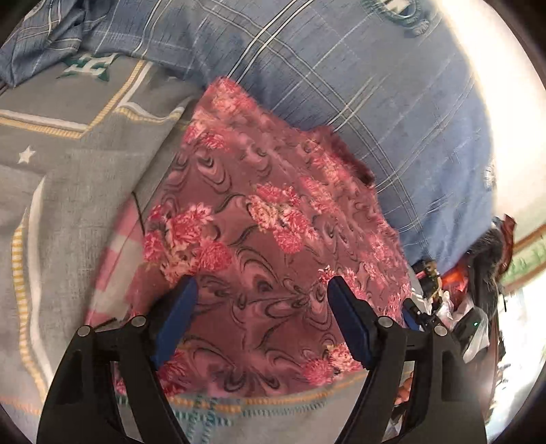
What's the range from the camera to the point at (413, 116) in centimeters? No need to be exact.
25 centimeters.
What's the range from the camera to the point at (234, 126) in centimeters? No need to be exact.
18 centimeters.
What's the range from the camera to the point at (228, 378) in centimeters? No need to be exact.
9 centimeters.
What's the range from the camera to the point at (262, 192) in centimeters? No need to be exact.
16 centimeters.
